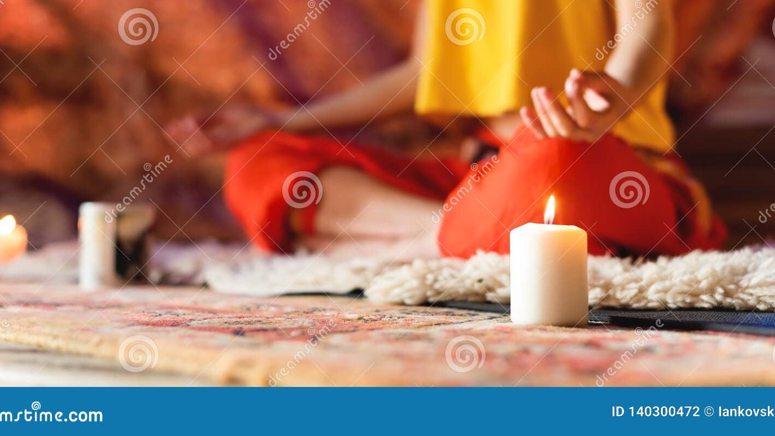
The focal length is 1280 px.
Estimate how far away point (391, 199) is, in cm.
186.1
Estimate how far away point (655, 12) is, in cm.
164.5
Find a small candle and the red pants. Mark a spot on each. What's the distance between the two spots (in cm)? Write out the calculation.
Small candle: pixel (549, 272), depth ≈ 126.8 cm
Red pants: pixel (486, 194), depth ≈ 153.1 cm
Difference across the image ≈ 7.5 cm
Depth difference = 153.1 − 126.8 = 26.3 cm
Distance = √(difference across the image² + depth difference²) = √(7.5² + 26.3²) = 27.3 cm
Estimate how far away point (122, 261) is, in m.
1.71
